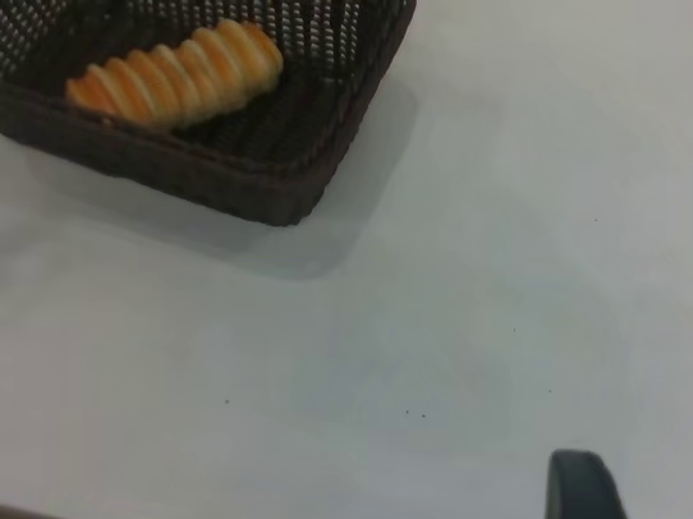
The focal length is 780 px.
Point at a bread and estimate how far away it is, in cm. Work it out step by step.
Pixel: (173, 77)
Endpoints: (163, 45), (190, 124)
Apparent size = sqrt((190 - 163)**2 + (124 - 45)**2) = 83 px
Actual size ~ 5.4 cm
Depth = focal length * actual size / apparent size = 780 * 5.4 / 83 = 50.7 cm
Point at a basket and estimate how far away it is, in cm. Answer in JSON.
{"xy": [270, 174], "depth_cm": 45.8}
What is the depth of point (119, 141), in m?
0.466
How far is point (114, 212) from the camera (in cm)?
53.3
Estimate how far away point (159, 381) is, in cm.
46.8
